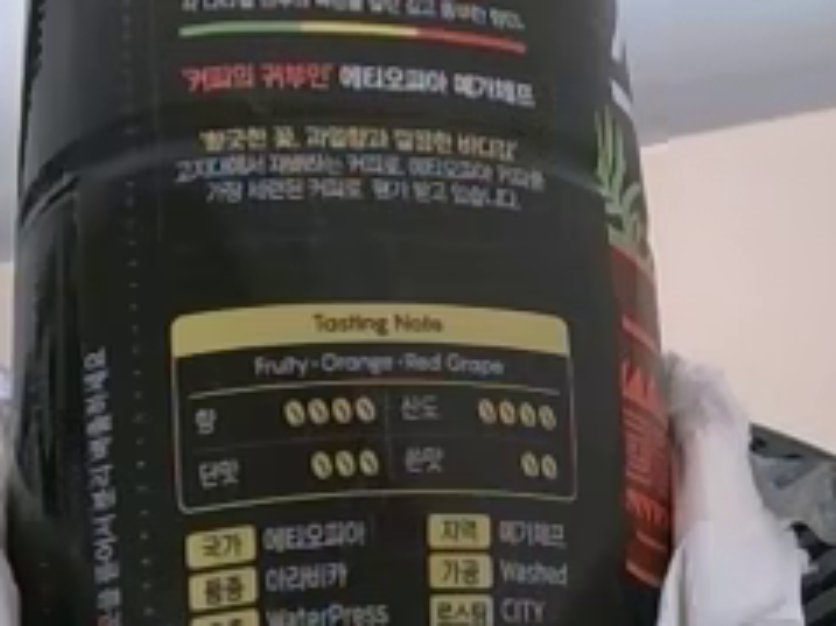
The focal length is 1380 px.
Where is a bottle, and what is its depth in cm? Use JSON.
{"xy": [323, 257], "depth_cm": 9.9}
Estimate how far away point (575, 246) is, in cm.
10.5
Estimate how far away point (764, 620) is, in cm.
9.2
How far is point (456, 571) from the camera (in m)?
0.095
